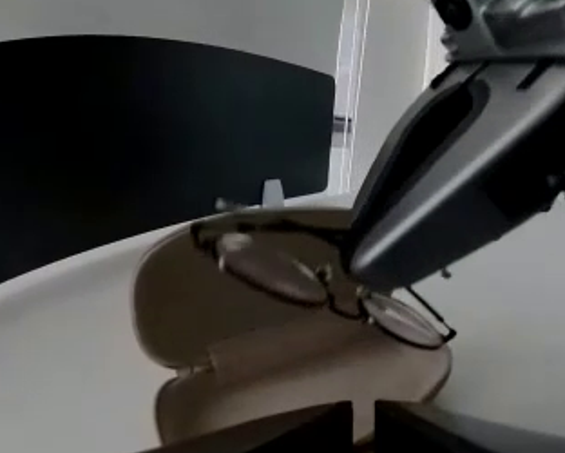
Seen from the camera, of the spot at (421, 106) and the spot at (386, 274) the further one is the spot at (421, 106).
The camera is separated from the spot at (489, 154) by 6 cm.
Along the camera's viewing axis, the spot at (464, 363) is 15 cm out.
Seen from the camera, of the spot at (354, 107) and the spot at (478, 328) the further one is the spot at (354, 107).
The spot at (343, 187) appears at a camera distance of 106 cm.
The vector from the spot at (421, 106) to the spot at (464, 363) has a length of 17 cm.
